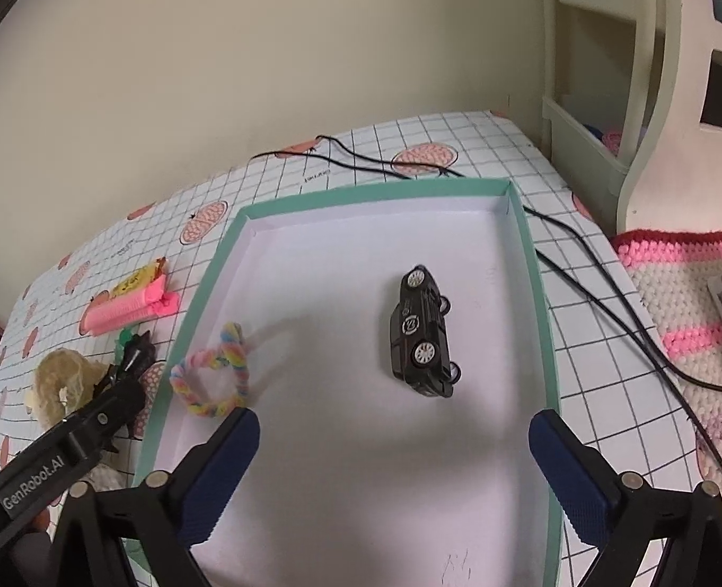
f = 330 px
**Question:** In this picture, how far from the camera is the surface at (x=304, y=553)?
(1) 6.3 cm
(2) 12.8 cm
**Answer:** 2

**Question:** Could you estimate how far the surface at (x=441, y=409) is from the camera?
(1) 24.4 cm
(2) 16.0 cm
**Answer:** 2

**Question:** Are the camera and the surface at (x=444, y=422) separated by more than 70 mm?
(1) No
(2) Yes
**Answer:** 2

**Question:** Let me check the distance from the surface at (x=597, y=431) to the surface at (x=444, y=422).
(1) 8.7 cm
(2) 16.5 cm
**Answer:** 1

